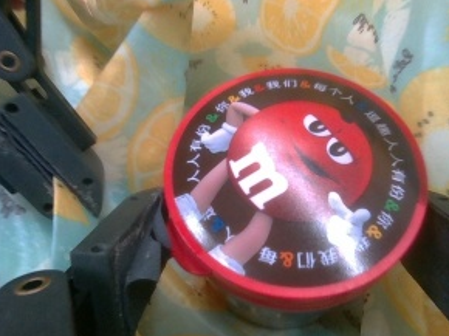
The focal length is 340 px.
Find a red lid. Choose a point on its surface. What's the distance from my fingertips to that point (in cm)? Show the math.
Where the fingertips would meet: at (279, 203), depth ≈ 11.2 cm
Red lid: at (296, 183), depth ≈ 7.6 cm
Forward = object depth − fingertip depth = 7.6 − 11.2 = -3.6 cm
Right of the fingertips ≈ 0.1 cm
Down from the fingertips ≈ -0.7 cm
Distance = √(forward² + right² + down²) = √((-3.6)² + 0.1² + (-0.7)²) = 3.7 cm
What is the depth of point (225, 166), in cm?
7.9
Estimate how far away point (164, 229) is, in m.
0.073
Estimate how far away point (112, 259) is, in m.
0.058
